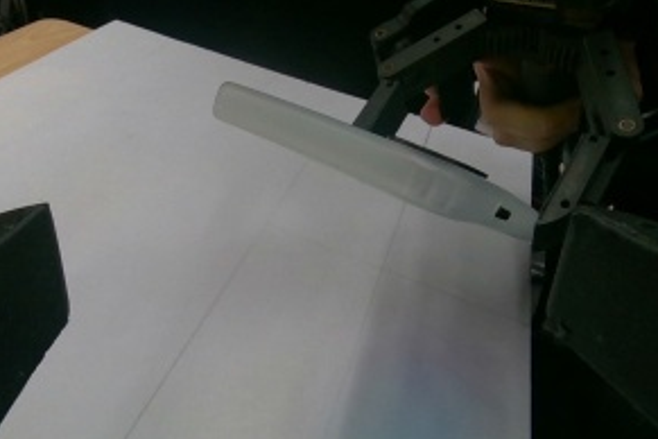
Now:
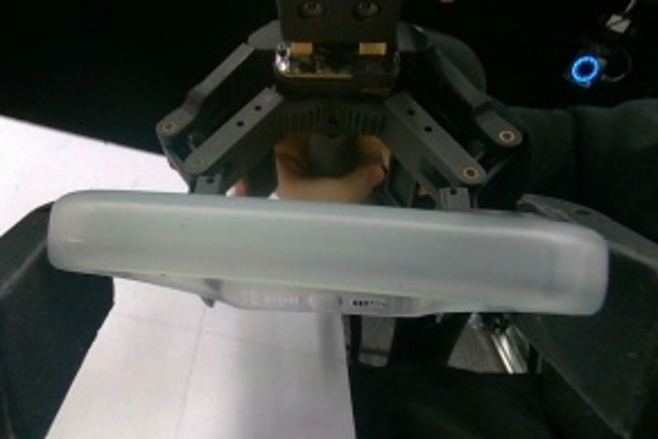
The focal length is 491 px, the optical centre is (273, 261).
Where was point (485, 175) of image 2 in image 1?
moved
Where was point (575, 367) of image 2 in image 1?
on the gripper
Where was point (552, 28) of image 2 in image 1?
out of view
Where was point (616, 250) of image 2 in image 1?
on the gripper
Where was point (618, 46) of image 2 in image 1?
out of view
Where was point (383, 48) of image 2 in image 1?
out of view
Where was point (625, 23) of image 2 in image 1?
out of view
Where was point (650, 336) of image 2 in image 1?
on the gripper
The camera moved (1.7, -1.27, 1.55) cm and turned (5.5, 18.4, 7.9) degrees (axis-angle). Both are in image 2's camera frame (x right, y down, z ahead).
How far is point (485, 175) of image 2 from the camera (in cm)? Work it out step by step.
In image 1: it moved, so can't triangulate
Depth ~ 16.1 cm
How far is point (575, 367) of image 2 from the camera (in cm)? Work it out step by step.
In image 1: it moves with the camera, so can't triangulate
Depth ~ 8.3 cm
